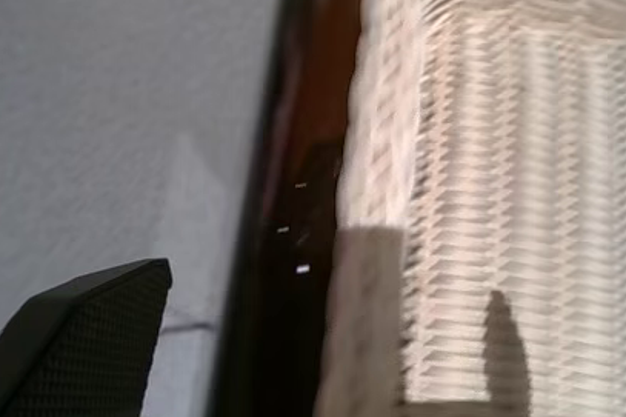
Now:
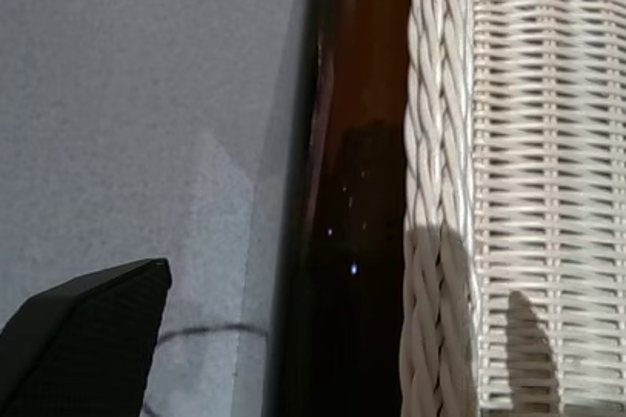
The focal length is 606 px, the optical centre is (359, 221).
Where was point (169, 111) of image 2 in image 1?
[147, 113]
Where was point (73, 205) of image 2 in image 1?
[43, 200]
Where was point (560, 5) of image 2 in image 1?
[520, 58]
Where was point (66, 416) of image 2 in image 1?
on the gripper
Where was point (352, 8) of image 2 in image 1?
[316, 49]
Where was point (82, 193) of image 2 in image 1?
[53, 188]
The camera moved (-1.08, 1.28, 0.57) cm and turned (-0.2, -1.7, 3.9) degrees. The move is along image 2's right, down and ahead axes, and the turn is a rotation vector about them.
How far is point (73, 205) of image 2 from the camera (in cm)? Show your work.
Same point in image 1: (43, 200)
Lens distortion: small
With the camera's turn undone = (43, 200) rotated by (0.2, 1.7, -3.9) degrees = (65, 219)
Shift in y = 219 - 205 = 14 px
Pixels from centre = 219 - 221 = -2 px
Depth = (focal length * move down - pixels from centre * move ahead) / shift = (606 * 1.28 - (-2) * 0.57) / 14 = (775.68 - (-1.14)) / 14 = 776.82 / 14 = 55.5 cm
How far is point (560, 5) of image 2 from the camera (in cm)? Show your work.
Same point in image 1: (520, 58)
Lens distortion: small
With the camera's turn undone = (520, 58) rotated by (0.2, 1.7, -3.9) degrees = (528, 43)
Shift in y = 43 - 5 = 38 px
Pixels from centre = 43 - 221 = -178 px
Depth = (focal length * move down - pixels from centre * move ahead) / shift = (606 * 1.28 - (-178) * 0.57) / 38 = (775.68 - (-101.46)) / 38 = 877.14 / 38 = 23.1 cm
